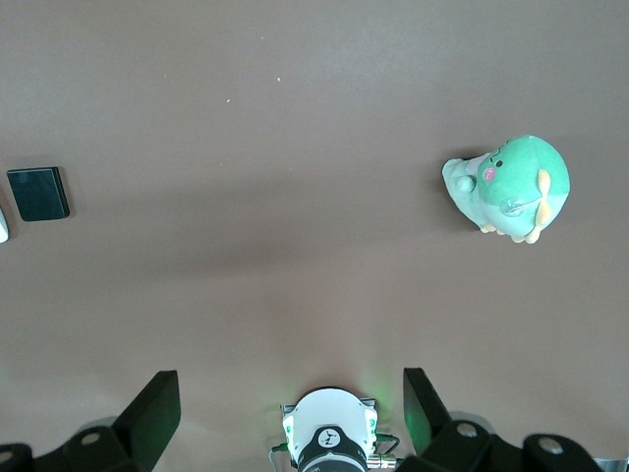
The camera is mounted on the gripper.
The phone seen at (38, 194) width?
~8.0 centimetres.
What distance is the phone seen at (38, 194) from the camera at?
~59.9 centimetres.
